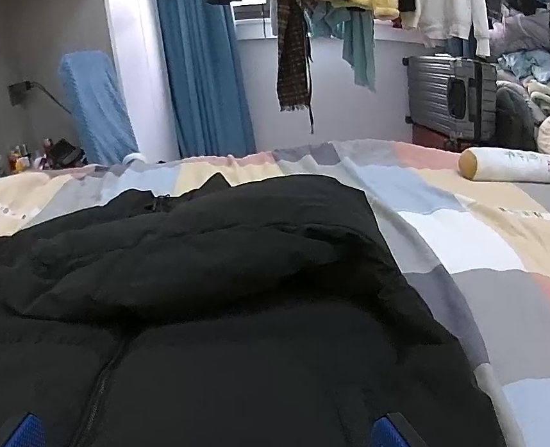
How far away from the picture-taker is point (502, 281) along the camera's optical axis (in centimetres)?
43.0

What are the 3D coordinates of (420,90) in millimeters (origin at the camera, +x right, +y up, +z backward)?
(827, 766, -2027)

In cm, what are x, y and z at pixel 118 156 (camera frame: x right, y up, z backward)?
(-51.4, 24.1, -125.1)

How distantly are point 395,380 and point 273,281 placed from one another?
0.132 meters

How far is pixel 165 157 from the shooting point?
1.919m

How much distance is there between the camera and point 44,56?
1.274 meters

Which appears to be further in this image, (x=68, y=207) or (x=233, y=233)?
(x=68, y=207)

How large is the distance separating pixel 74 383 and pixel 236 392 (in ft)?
0.423

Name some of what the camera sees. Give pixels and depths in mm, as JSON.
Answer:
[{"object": "large black puffer jacket", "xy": [206, 374], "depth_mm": 275}, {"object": "suitcase", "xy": [450, 94], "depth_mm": 1705}, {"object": "cylinder pillow", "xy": [520, 165], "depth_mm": 775}]

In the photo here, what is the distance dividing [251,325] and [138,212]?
0.311 m

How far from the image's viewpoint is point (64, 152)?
1.259 meters

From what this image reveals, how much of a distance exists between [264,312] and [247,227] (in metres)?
0.078

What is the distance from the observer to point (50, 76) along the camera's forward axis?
1.306 metres

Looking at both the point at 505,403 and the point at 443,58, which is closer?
the point at 505,403

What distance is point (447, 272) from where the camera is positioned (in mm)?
438

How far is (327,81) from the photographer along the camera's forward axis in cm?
219.6

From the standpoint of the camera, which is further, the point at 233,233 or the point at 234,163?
the point at 234,163

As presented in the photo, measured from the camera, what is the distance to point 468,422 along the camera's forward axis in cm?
23.3
